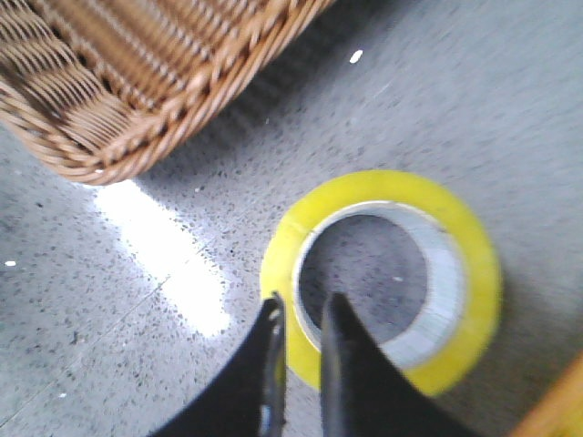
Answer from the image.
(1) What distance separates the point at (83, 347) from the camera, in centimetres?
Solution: 24.6 centimetres
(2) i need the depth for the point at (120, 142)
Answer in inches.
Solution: 7.2 inches
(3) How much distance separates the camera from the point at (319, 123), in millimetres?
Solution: 251 millimetres
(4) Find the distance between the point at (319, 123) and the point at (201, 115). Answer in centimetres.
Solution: 8.4 centimetres
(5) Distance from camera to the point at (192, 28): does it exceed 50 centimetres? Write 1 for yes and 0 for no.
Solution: 0
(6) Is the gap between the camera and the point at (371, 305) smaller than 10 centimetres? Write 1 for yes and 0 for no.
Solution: 0
